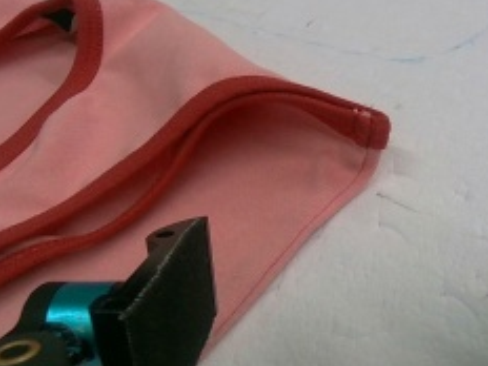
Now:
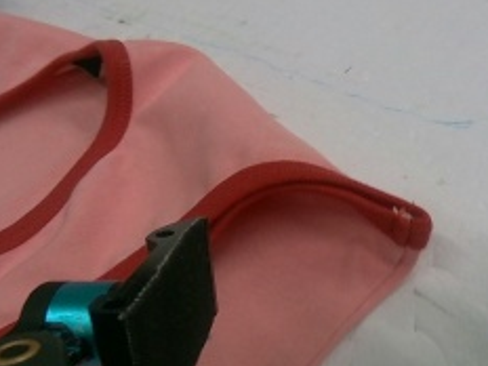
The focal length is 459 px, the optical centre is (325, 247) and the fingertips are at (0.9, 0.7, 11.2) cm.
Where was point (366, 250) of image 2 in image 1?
[331, 159]
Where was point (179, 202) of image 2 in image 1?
[151, 127]
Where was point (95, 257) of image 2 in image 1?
[68, 182]
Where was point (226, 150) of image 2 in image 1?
[195, 71]
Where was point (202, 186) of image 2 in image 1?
[173, 107]
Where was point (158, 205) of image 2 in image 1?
[129, 133]
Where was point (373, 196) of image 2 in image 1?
[335, 102]
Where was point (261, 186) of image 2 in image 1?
[231, 96]
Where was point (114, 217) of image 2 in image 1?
[86, 149]
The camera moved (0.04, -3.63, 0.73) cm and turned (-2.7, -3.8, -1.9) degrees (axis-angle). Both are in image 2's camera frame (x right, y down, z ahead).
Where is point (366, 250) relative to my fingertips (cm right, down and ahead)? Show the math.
Match in image 1: (331, 159)
Lens distortion: small
Corrected for the turn = (331, 159) rotated by (2.7, 3.8, 1.9) degrees = (365, 137)
Parallax in y = 137 − 250 = -113 px
Pixels from centre = 137 − 247 = -110 px
Depth = (focal length × move down − pixels from centre × move ahead) / parallax = (459 × (-3.63) − (-110) × 0.73) / (-113) = (-1666.17 − (-80.3)) / (-113) = -1585.87 / (-113) = 14.0 cm
Right of the camera = (x − centre x) × depth / focal length = (366 − 325) × 14.0 / 459 = 1.3 cm
Down from the camera = (y − centre y) × depth / focal length = (250 − 247) × 14.0 / 459 = 0.1 cm
Offset = (right, down, depth) − fingertips = (1.3, 0.1, 14.0) − (0.9, 0.7, 11.2) = (0.4, -0.6, 2.8) cm
Is that point where the fingertips would close? no
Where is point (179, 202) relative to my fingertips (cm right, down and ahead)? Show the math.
Match in image 1: (151, 127)
Lens distortion: small
Corrected for the turn = (151, 127) rotated by (2.7, 3.8, 1.9) degrees = (187, 101)
Parallax in y = 101 − 202 = -101 px
Pixels from centre = 101 − 247 = -146 px
Depth = (focal length × move down − pixels from centre × move ahead) / parallax = (459 × (-3.63) − (-146) × 0.73) / (-101) = (-1666.17 − (-106.58)) / (-101) = -1559.59 / (-101) = 15.4 cm
Right of the camera = (x − centre x) × depth / focal length = (179 − 325) × 15.4 / 459 = -4.9 cm
Down from the camera = (y − centre y) × depth / focal length = (202 − 247) × 15.4 / 459 = -1.5 cm
Offset = (right, down, depth) − fingertips = (-4.9, -1.5, 15.4) − (0.9, 0.7, 11.2) = (-5.8, -2.2, 4.2) cm
Is that point where the fingertips would close? no
